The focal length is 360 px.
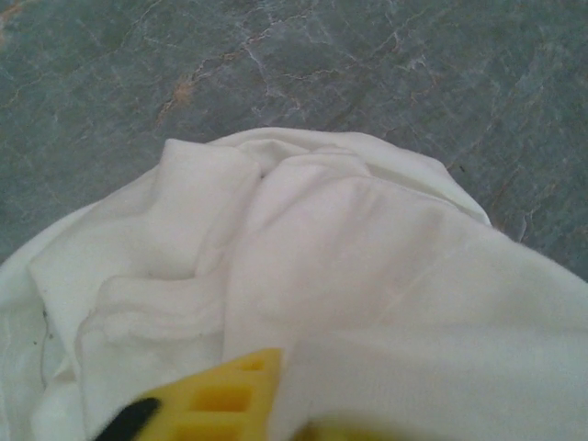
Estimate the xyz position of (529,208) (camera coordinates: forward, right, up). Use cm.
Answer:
(33.2, 22.3, 1.2)

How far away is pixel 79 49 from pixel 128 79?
1.37 inches

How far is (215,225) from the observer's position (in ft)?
0.573

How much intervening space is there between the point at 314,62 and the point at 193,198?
17.3cm

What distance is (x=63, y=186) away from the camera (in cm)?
21.8

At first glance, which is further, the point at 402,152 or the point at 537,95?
the point at 537,95

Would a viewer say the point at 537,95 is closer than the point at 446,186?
No

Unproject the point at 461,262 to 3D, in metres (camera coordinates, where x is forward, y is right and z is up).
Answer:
(0.162, 0.077, -0.018)

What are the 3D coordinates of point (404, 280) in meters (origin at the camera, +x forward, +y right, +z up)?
(0.158, 0.050, -0.026)

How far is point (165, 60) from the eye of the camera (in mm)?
251

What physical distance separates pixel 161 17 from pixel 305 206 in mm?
197

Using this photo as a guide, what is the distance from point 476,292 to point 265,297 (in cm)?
9.3

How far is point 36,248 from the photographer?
18.0 cm

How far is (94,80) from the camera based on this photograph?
0.766 feet

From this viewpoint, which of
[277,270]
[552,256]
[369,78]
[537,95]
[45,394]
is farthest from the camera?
[537,95]

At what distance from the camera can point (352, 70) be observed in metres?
0.297

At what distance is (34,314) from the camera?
0.195 metres

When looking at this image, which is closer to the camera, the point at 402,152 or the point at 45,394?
the point at 45,394

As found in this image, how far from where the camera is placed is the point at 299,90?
278 millimetres

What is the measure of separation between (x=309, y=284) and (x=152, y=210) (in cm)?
8.3

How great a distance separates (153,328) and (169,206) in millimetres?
58

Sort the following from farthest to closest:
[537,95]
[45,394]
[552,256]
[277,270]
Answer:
[537,95], [552,256], [45,394], [277,270]

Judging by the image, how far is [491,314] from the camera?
0.510 ft
